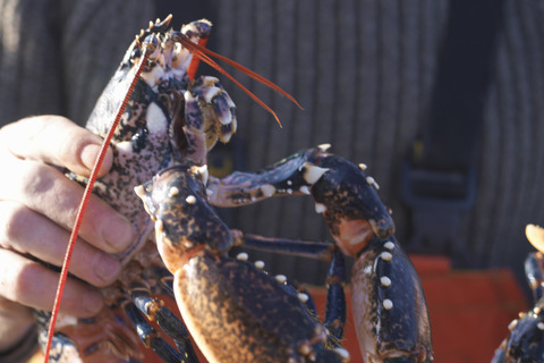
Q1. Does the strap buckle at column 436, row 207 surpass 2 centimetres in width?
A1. Yes.

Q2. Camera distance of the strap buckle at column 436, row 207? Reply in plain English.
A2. The camera sees the strap buckle at column 436, row 207 at a depth of 58.9 centimetres.

